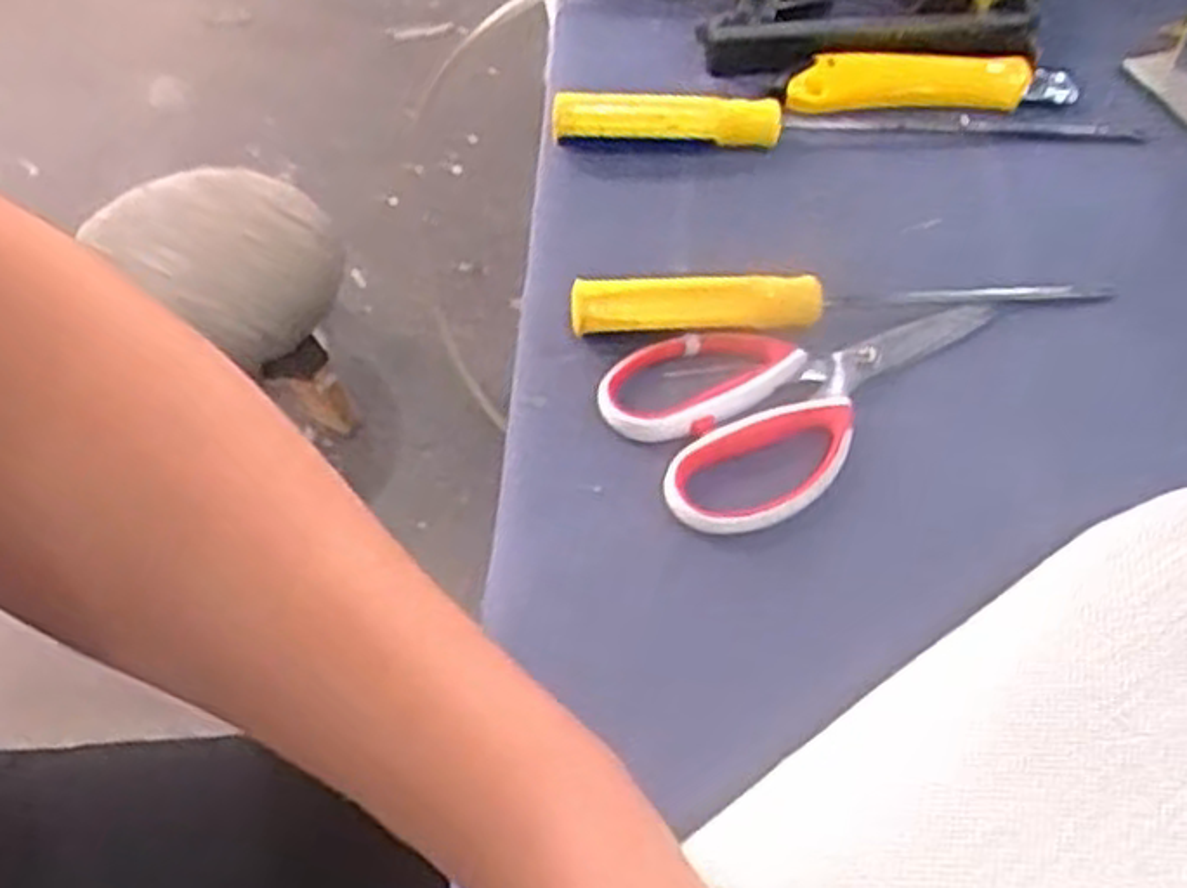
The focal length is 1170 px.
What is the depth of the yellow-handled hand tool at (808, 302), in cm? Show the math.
Edges: (569, 309), (1109, 289)
True size across the line of sight ~ 24.3 cm
Size in the image = sqrt((1109 - 569)**2 + (309 - 289)**2) = 540 px
Distance from the camera = focal length * true size / size in the image = 1170 * 24.3 / 540 = 52.6 cm
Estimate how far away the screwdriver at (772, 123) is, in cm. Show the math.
Edges: (551, 112), (1142, 142)
True size across the line of sight ~ 29.9 cm
Size in the image = sqrt((1142 - 551)**2 + (142 - 112)**2) = 592 px
Distance from the camera = focal length * true size / size in the image = 1170 * 29.9 / 592 = 59.1 cm
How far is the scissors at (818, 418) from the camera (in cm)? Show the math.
Edges: (614, 365), (981, 328)
True size across the line of sight ~ 16.0 cm
Size in the image = sqrt((981 - 614)**2 + (365 - 328)**2) = 369 px
Distance from the camera = focal length * true size / size in the image = 1170 * 16.0 / 369 = 50.7 cm
